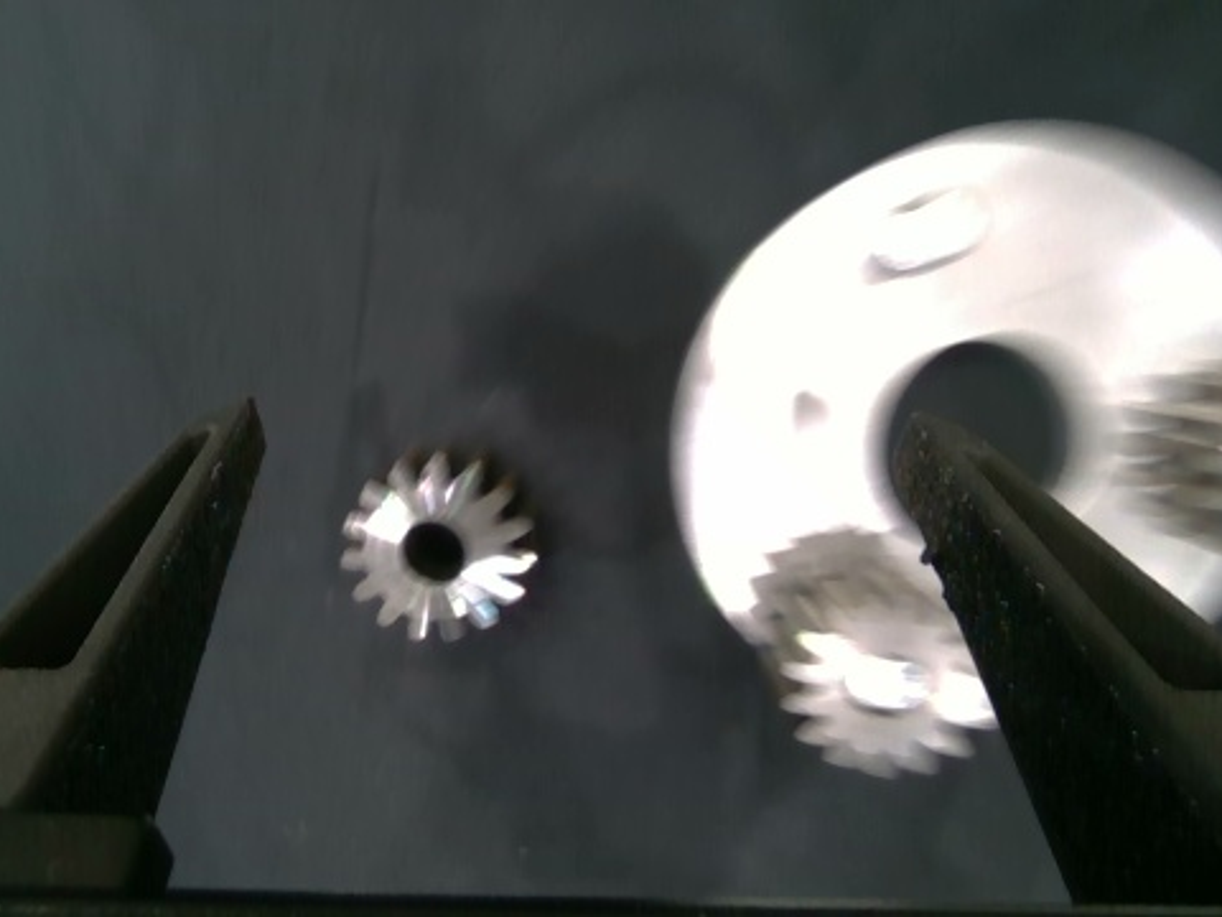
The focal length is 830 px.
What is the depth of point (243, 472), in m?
0.118
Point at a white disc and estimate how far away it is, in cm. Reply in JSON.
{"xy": [1047, 240], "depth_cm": 18.4}
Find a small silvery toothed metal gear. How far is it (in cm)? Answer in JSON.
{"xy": [441, 556], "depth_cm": 19.0}
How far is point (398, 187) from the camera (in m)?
0.193
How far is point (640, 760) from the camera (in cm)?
21.9
